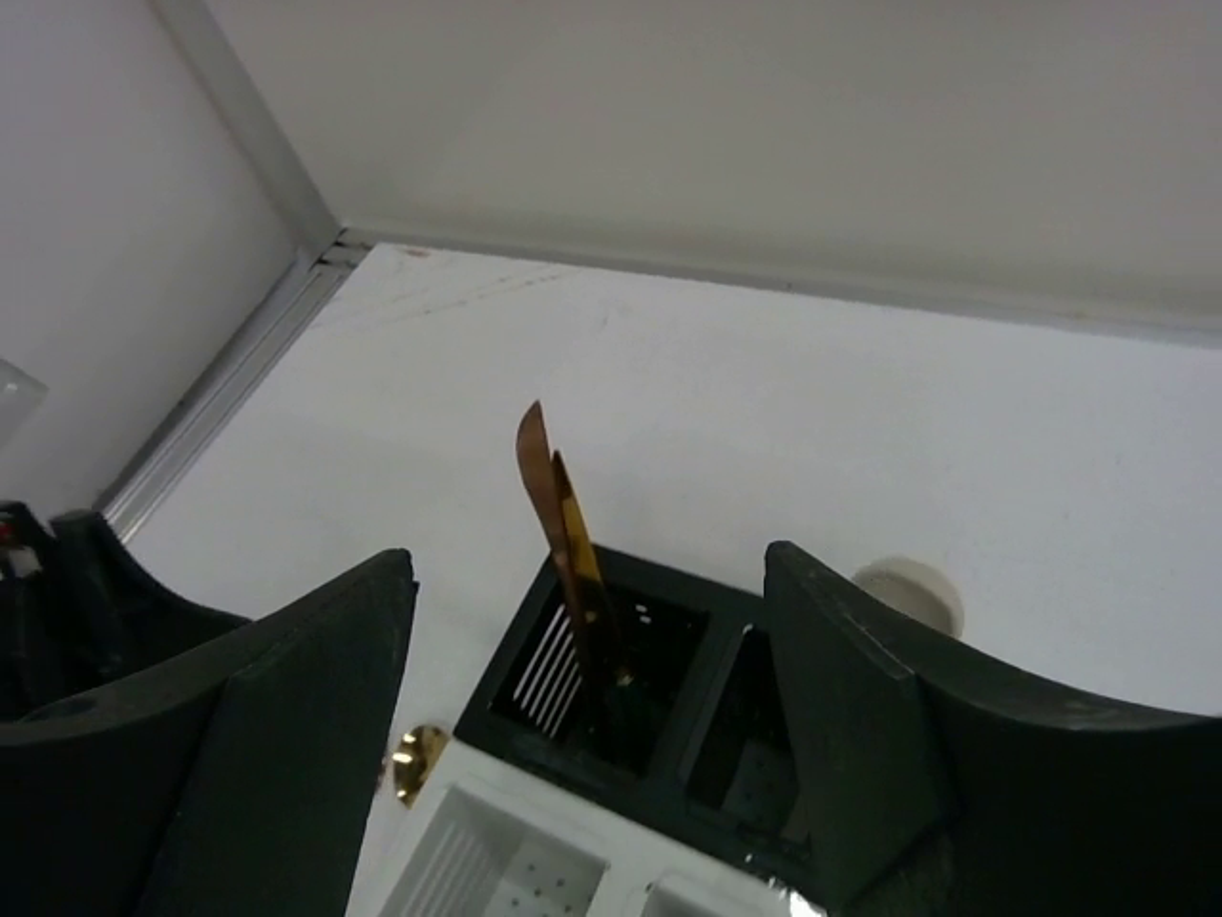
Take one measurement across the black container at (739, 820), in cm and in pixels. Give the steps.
Physical span ≈ 10.4 cm
Opposite edges: (624, 816), (729, 586)
Span in pixels = √((729 - 624)² + (816 - 586)²) = 253 px
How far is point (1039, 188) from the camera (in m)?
0.507
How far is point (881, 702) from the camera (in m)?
0.083
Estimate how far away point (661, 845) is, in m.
0.279
